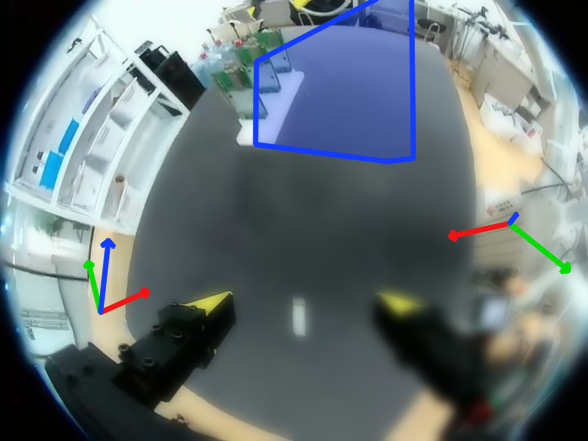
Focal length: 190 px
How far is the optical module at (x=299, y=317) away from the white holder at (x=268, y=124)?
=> Estimated: 335 mm.
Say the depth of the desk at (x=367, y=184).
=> About 276 mm.
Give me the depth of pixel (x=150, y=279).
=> It's 305 mm away.
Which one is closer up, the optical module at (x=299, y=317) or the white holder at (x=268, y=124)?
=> It looks like the optical module is nearer.
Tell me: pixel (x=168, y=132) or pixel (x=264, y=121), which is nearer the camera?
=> Pixel (x=264, y=121) is in front.
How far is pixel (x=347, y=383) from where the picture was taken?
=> About 208 mm.
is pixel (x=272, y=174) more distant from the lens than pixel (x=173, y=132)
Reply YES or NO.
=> NO
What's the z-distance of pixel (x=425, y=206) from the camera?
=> 252 mm, roughly.
